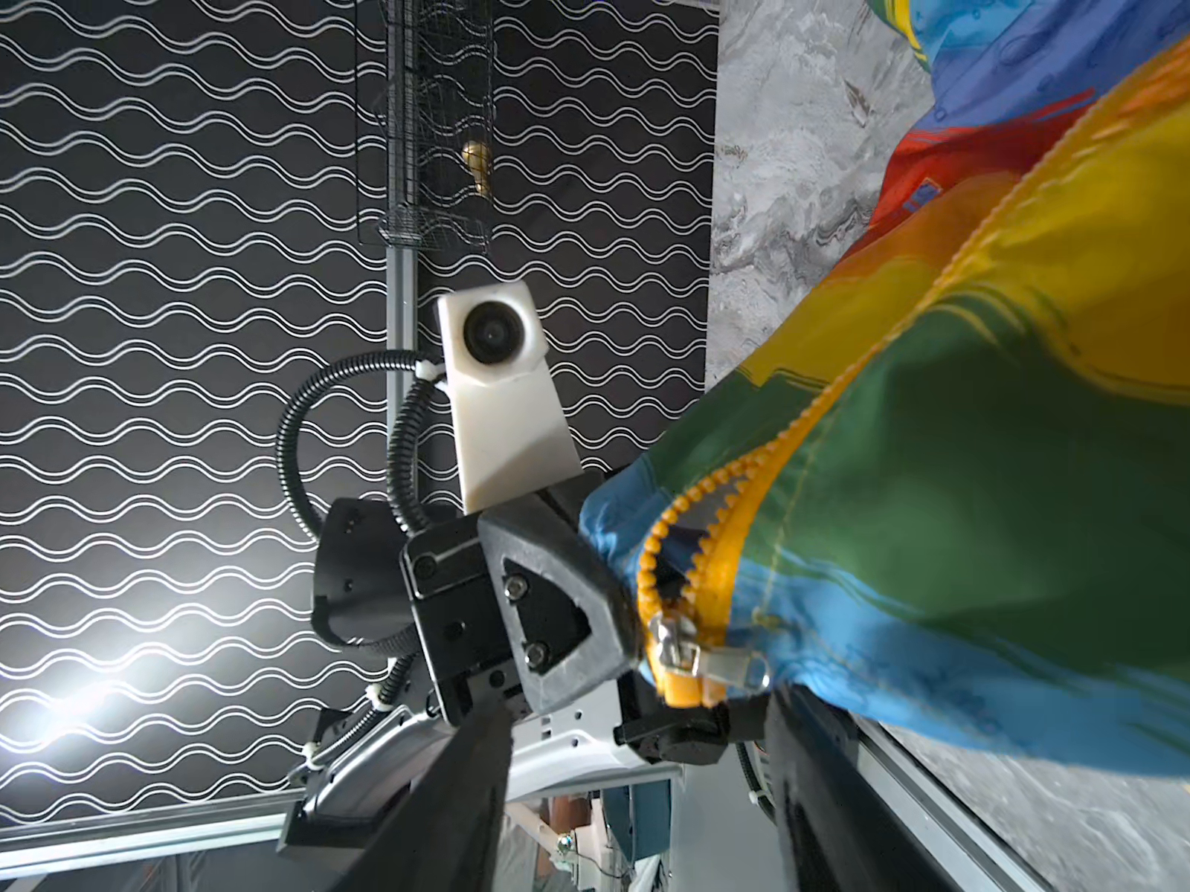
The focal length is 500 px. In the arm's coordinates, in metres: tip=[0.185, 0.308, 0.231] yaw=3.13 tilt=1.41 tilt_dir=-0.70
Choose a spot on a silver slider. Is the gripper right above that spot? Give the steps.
Silver slider: at (676, 644)
Where the gripper would land: right of the picture
Error right in the picture ~ -0.004 m
Error up in the picture ~ 0.012 m
Picture right, in the arm's axes = (cos(yaw), sin(yaw)) = (cos(3.13), sin(3.13)) = (-1.000, 0.012)
Picture up, in the arm's axes = (-sin(yaw), cos(yaw)) = (-0.012, -1.000)
Move = error right * picture right + error up * picture up = -0.004 * (-1.000, 0.012) + 0.012 * (-0.012, -1.000) = (0.004, -0.012) m
Target = tip + move = (0.185, 0.308) + (0.004, -0.012) = (0.189, 0.296) m
Distance to move = sqrt(0.004**2 + (-0.012)**2) = 0.013 m
Lined up (within 0.02 m)? 0.013 < 0.02, so yes
